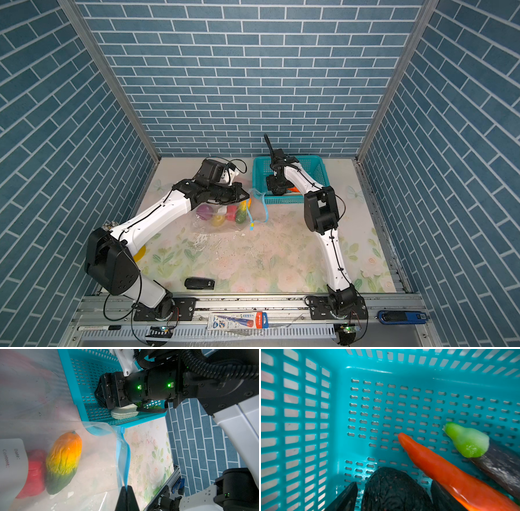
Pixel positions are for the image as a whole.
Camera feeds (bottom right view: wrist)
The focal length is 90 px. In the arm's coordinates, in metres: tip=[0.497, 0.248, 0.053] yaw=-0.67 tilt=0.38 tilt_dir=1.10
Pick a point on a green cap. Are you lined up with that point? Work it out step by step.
Green cap: pixel (467, 440)
Spot straight below the gripper: (391, 486)
Offset right in the picture ≈ 0.077 m
Offset up in the picture ≈ 0.044 m
Picture right, in the arm's axes = (cos(yaw), sin(yaw)) = (cos(-0.67), sin(-0.67)) = (0.784, -0.621)
Picture up, in the arm's axes = (-sin(yaw), cos(yaw)) = (0.621, 0.784)
Move = offset right × picture right + offset up × picture up = 0.077 × (0.784, -0.621) + 0.044 × (0.621, 0.784) = (0.088, -0.013) m
Goal = tip + move = (0.497, 0.248) + (0.088, -0.013) = (0.585, 0.235) m
Distance to move = √(0.088² + (-0.013)²) = 0.089 m
Lined up (within 0.02 m)? 0.089 ≥ 0.02, so no
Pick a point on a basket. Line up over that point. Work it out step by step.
Basket: pixel (387, 412)
Spot straight below the gripper: (391, 486)
Offset right in the picture ≈ -0.008 m
Offset up in the picture ≈ 0.073 m
Picture right, in the arm's axes = (cos(yaw), sin(yaw)) = (cos(-0.67), sin(-0.67)) = (0.784, -0.621)
Picture up, in the arm's axes = (-sin(yaw), cos(yaw)) = (0.621, 0.784)
Move = offset right × picture right + offset up × picture up = -0.008 × (0.784, -0.621) + 0.073 × (0.621, 0.784) = (0.039, 0.062) m
Goal = tip + move = (0.497, 0.248) + (0.039, 0.062) = (0.536, 0.310) m
Distance to move = √(0.039² + 0.062²) = 0.073 m
Lined up already (within 0.02 m)? 0.073 ≥ 0.02, so no
